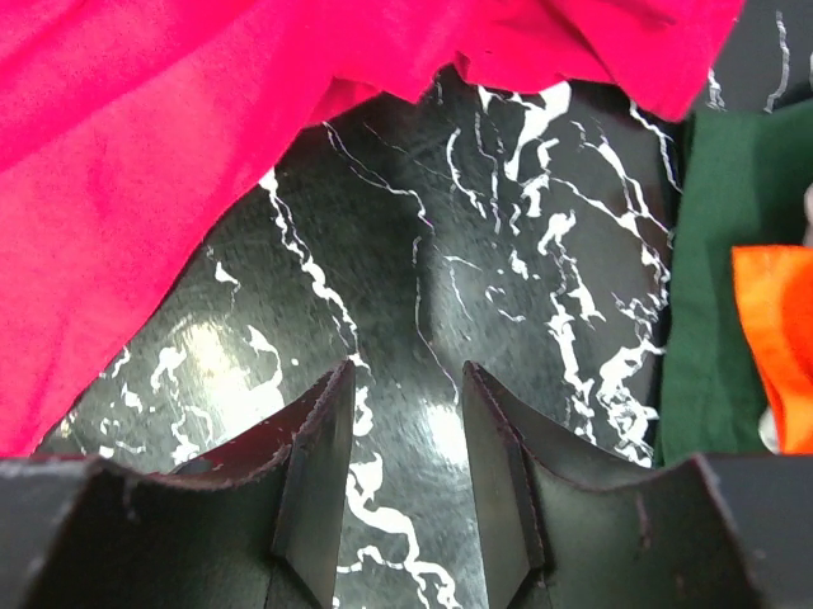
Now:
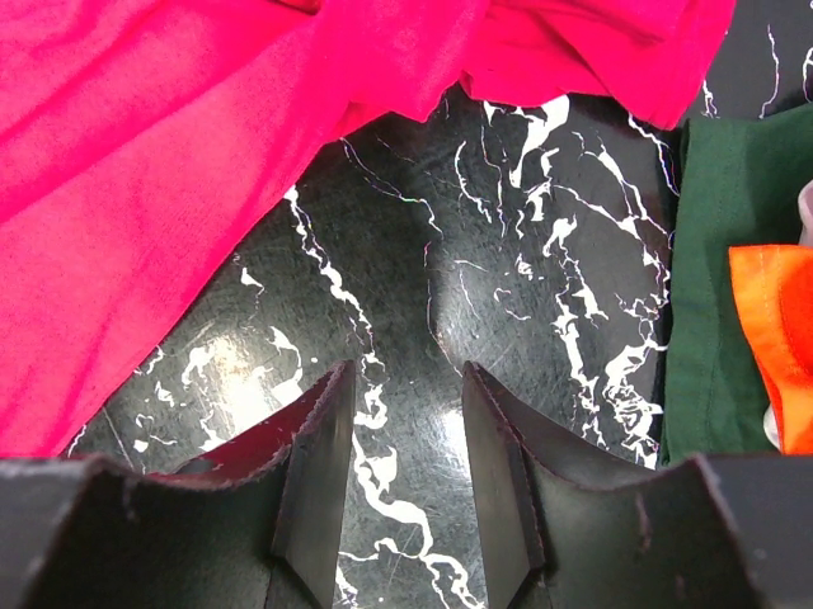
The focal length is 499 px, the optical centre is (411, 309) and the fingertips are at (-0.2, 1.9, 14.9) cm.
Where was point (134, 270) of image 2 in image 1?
[96, 261]
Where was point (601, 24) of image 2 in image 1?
[608, 5]
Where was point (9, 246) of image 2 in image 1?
out of view
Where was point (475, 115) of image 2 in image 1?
[469, 101]
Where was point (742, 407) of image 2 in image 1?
[739, 412]
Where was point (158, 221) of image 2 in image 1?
[121, 207]
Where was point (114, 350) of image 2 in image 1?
[83, 347]
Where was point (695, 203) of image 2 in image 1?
[698, 200]
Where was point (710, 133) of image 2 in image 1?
[717, 127]
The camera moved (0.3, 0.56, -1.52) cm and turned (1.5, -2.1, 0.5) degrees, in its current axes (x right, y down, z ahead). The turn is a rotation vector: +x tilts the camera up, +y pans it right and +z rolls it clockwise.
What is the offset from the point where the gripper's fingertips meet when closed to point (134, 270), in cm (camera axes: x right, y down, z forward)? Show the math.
Match in image 1: (96, 261)
Lens distortion: small
Corrected for the turn = (96, 261) rotated by (-1.5, 2.1, -0.5) degrees = (121, 278)
Parallax in x = 121 − 134 = -13 px
Pixels from centre = 121 − 411 = -290 px
Depth = (focal length × move right − pixels from centre × move ahead) ÷ parallax = (499 × 0.3 − (-290) × (-1.52)) ÷ (-13) = (149.7 − 440.8) ÷ (-13) = -291.1 ÷ (-13) = 22.4 cm
Right of the camera ≈ -12.6 cm
Down from the camera ≈ -1.8 cm
From the fingertips = (right, down, depth) − fingertips = (-12.6, -1.8, 22.4) − (-0.2, 1.9, 14.9) = (-12.4, -3.7, 7.5) cm
Would the fingertips close on that exact spot? no
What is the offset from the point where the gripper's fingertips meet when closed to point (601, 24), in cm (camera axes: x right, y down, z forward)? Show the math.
Match in image 1: (608, 5)
Lens distortion: small
Corrected for the turn = (608, 5) rotated by (-1.5, 2.1, -0.5) degrees = (624, 16)
Parallax in x = 624 − 601 = 23 px
Pixels from centre = 624 − 411 = 213 px
Depth = (focal length × move right − pixels from centre × move ahead) ÷ parallax = (499 × 0.3 − 213 × (-1.52)) ÷ 23 = (149.7 − (-323.76)) ÷ 23 = 473.46 ÷ 23 = 20.6 cm
Right of the camera ≈ 8.0 cm
Down from the camera ≈ -12.0 cm
From the fingertips = (right, down, depth) − fingertips = (8.0, -12.0, 20.6) − (-0.2, 1.9, 14.9) = (8.2, -13.9, 5.7) cm
Would the fingertips close on that exact spot? no
